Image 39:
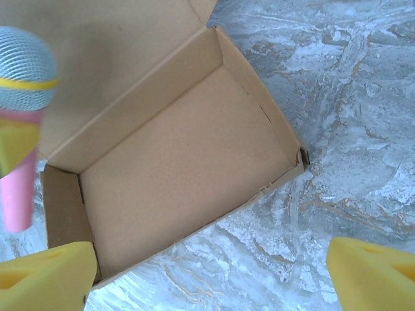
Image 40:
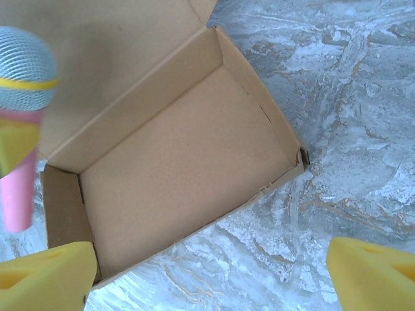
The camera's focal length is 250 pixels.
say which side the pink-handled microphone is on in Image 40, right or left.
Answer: left
